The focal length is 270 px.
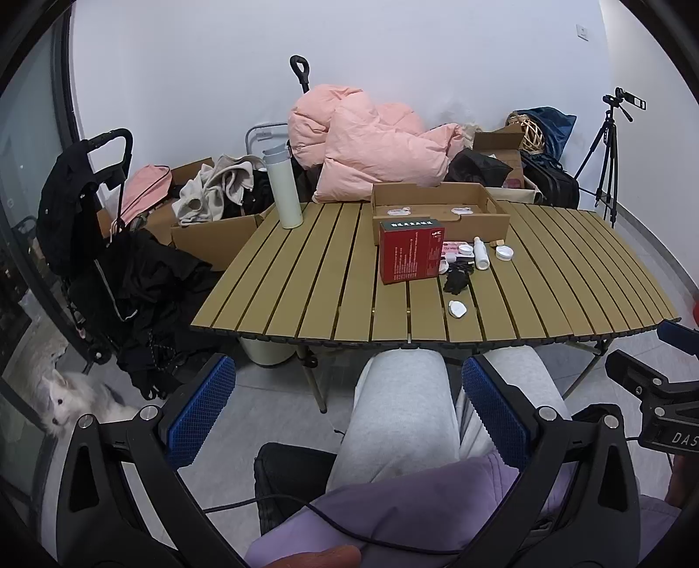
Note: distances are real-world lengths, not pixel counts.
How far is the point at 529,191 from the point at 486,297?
56.8cm

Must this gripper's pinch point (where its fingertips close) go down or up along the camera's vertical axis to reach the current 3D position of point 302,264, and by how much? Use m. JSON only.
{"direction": "up", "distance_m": 0.062}

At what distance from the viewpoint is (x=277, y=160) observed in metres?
0.574

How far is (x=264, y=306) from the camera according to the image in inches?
18.33

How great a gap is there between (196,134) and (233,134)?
24.0 cm

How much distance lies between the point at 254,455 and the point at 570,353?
1192 millimetres

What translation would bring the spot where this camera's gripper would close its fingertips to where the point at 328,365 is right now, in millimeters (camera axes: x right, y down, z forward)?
(-64, 267, 773)

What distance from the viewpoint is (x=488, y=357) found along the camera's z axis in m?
0.343

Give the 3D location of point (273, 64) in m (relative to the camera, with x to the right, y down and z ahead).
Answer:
(-0.334, -0.976, 0.913)

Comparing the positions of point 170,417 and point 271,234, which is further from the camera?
point 271,234

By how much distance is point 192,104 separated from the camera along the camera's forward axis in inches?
40.42

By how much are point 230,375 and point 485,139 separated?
96.2cm

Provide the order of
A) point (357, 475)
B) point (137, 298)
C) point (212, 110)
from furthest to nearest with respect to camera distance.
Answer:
point (212, 110) > point (137, 298) > point (357, 475)

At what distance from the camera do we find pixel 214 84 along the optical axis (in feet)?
3.163

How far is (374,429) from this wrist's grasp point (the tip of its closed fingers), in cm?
19.4

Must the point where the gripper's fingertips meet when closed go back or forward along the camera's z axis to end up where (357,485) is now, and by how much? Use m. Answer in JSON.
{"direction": "forward", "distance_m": 0.061}

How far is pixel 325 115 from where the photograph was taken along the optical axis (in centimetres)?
77.2

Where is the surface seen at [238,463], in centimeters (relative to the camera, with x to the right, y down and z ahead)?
(-33.3, 56.9, 63.4)

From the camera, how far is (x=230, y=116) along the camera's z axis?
1075 millimetres

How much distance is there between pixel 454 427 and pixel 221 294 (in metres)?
0.479

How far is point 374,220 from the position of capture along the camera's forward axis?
21.05 inches

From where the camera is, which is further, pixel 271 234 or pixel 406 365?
pixel 271 234

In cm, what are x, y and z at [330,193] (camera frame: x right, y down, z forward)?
(-4.6, -24.5, 75.3)

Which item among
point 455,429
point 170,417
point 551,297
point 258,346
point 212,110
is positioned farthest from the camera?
point 212,110

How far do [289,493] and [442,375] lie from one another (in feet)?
0.823

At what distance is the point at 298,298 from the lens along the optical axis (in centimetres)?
47.5

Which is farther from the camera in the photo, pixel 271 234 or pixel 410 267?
pixel 271 234
